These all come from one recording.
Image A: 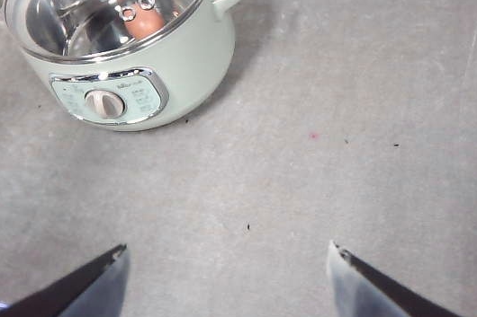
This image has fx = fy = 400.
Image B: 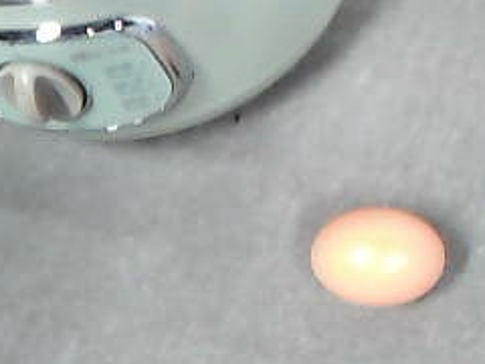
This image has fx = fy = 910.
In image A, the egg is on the left.
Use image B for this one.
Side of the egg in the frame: right.
